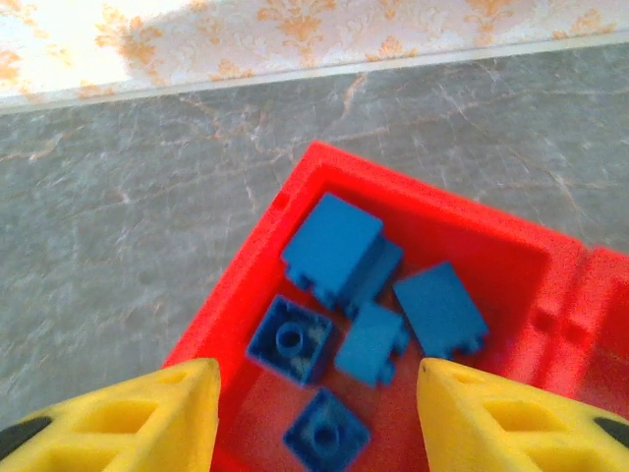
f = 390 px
### Quick one: is the blue lego at [444, 317] under 0.6 inches wide? (Y/N)
N

### Now determine: the red tray at [518, 267] or the blue lego at [444, 317], which is farther from the camera?
the blue lego

### Based on this photo, what's the distance between the hollow blue brick at [339, 256] and the red tray at [518, 267]?
approximately 2.9 inches

